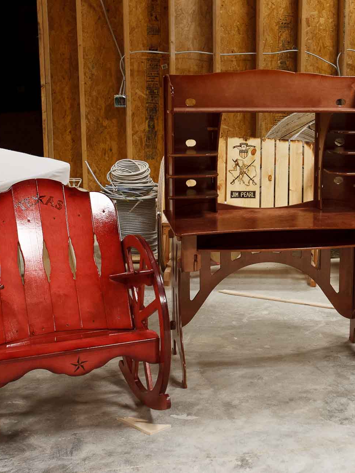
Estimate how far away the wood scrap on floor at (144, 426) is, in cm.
354.7
